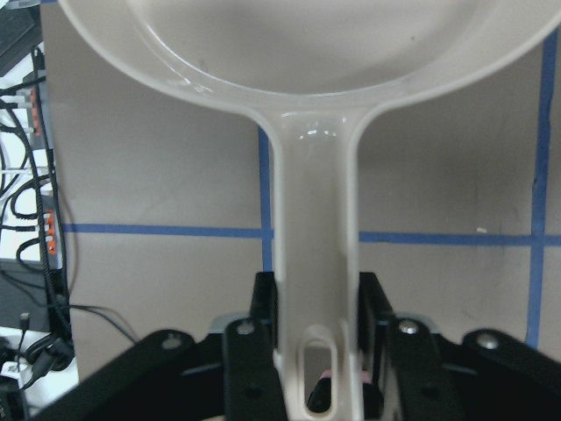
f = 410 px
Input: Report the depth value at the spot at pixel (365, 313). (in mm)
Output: 133 millimetres.
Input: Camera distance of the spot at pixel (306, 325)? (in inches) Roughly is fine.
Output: 6 inches.
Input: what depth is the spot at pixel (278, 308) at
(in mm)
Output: 147 millimetres.
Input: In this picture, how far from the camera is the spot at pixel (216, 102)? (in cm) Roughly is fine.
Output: 15 centimetres.
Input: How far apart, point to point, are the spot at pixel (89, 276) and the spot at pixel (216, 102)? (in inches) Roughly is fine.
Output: 15 inches.
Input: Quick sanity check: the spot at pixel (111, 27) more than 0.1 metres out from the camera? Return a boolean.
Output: True
